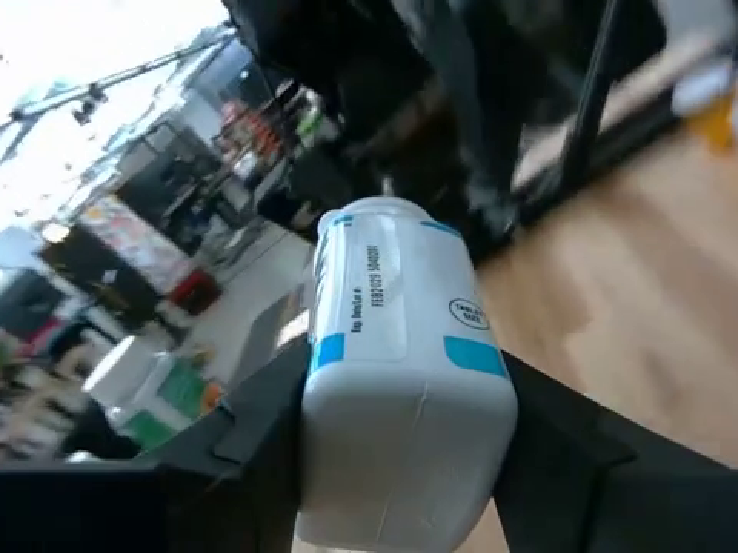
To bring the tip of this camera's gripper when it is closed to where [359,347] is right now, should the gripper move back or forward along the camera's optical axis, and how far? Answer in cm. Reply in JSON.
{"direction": "back", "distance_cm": 3.0}

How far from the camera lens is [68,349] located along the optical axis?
12.329ft

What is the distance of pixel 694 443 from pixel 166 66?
5.781 meters

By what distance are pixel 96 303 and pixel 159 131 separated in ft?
6.911

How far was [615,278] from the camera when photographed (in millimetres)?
462

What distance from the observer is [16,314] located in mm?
3746

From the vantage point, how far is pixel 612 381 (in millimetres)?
387

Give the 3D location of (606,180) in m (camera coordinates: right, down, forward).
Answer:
(0.274, -0.111, 0.581)

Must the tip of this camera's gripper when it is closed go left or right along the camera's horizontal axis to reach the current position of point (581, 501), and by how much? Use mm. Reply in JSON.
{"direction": "right", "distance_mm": 20}

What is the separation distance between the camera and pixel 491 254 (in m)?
0.630

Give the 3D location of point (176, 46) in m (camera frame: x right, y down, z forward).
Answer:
(-1.989, -2.366, 5.049)

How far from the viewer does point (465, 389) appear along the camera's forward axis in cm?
7.5

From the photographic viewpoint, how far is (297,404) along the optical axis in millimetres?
78

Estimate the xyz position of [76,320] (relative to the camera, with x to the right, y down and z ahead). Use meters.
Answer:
(-2.431, 0.364, 4.026)

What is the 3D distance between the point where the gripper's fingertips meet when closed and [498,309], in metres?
0.455

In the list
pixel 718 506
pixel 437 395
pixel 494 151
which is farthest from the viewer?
pixel 494 151

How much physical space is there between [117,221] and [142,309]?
1.354 meters

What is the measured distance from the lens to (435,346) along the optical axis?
8.0 centimetres

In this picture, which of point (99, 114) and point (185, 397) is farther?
point (99, 114)

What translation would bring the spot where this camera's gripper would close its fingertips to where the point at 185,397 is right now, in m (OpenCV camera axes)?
(-0.138, 0.066, 0.240)

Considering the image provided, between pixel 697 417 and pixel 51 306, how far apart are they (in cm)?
458.4

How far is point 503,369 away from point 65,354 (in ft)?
14.259

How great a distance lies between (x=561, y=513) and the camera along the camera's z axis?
6.6cm

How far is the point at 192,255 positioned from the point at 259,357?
2749mm

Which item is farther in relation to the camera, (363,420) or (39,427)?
(39,427)

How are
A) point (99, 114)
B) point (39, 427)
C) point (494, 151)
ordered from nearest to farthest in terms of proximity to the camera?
1. point (494, 151)
2. point (39, 427)
3. point (99, 114)

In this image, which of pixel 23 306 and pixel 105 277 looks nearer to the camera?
pixel 23 306
